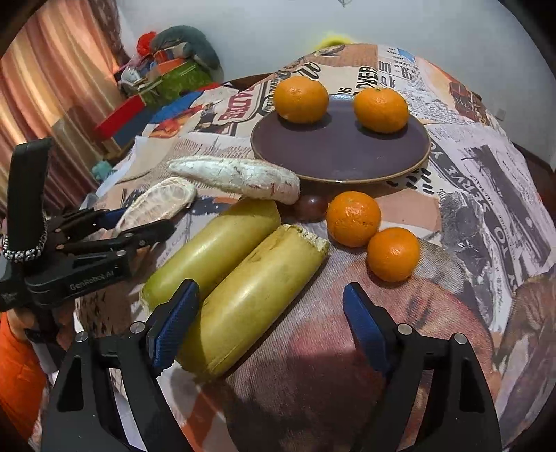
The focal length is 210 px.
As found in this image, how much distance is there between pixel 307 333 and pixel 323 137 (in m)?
0.195

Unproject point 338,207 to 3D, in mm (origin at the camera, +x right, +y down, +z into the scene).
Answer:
(42, -15, 130)

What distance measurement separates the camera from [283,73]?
0.487 m

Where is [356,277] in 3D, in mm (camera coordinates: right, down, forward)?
(53, 29, 124)

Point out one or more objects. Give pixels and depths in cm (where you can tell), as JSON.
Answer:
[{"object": "curtain", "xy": [51, 87]}, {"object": "small dark round fruit", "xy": [311, 206], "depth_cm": 15.6}, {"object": "stuffed toy", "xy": [199, 46]}, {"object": "dark plate", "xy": [341, 153], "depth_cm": 19.3}]

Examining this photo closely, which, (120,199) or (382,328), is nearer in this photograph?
(382,328)

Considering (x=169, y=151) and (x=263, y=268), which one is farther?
(x=169, y=151)

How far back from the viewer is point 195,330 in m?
0.095

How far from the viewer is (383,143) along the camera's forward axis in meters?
0.189

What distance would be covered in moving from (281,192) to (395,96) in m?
0.176

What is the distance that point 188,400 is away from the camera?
97 mm

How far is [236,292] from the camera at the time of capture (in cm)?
10.6

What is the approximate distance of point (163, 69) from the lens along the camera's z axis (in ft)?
3.313

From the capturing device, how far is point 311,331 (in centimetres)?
11.1

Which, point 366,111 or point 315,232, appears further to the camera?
point 366,111

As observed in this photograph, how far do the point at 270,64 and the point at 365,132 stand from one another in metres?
1.447

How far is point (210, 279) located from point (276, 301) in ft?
0.144

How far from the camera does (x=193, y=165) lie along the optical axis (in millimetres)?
114
